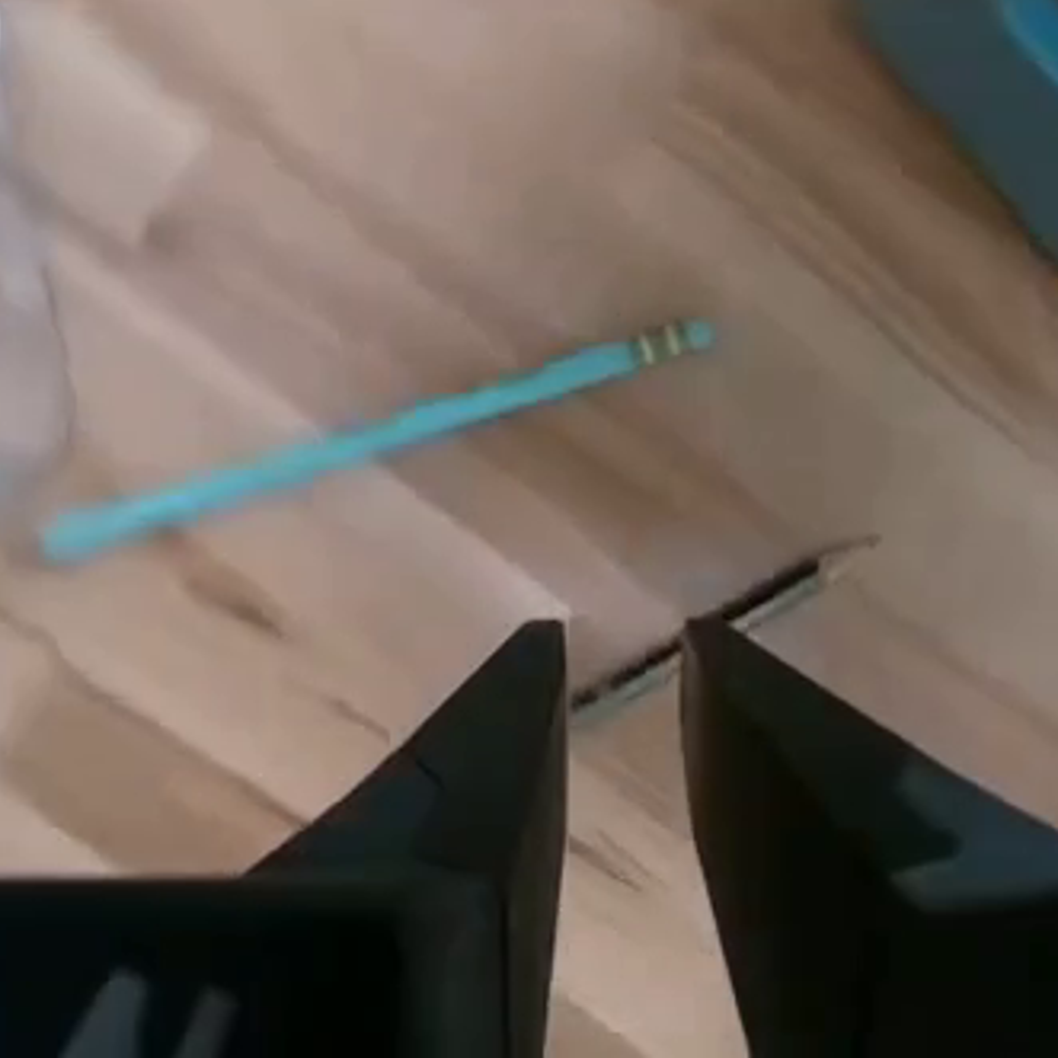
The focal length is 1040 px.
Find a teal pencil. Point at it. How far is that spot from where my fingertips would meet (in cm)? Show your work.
Where the fingertips would meet: at (638, 663), depth ≈ 10.9 cm
Teal pencil: at (359, 445), depth ≈ 26.2 cm
Forward = object depth - fingertip depth = 26.2 - 10.9 = 15.3 cm
Right of the fingertips ≈ -5.5 cm
Down from the fingertips ≈ -2.9 cm
Straight-line distance = √(forward² + right² + down²) = √(15.3² + (-5.5)² + (-2.9)²) = 16.5 cm
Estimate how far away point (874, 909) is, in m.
0.060
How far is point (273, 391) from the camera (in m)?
0.264
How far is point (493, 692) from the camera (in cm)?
8.6
